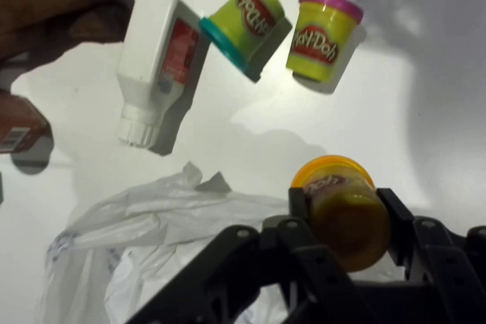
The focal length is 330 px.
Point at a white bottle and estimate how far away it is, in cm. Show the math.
Position in the image: (160, 39)
Edge pixels: (118, 62), (185, 80)
Size in pixels = √((185 - 118)² + (80 - 62)²) = 69 px
True size ≈ 5.5 cm
Distance from the camera = focal length · true size / size in pixels = 330 · 5.5 / 69 = 26.3 cm
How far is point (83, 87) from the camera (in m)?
0.31
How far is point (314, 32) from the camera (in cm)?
23.2
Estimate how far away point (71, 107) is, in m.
0.32
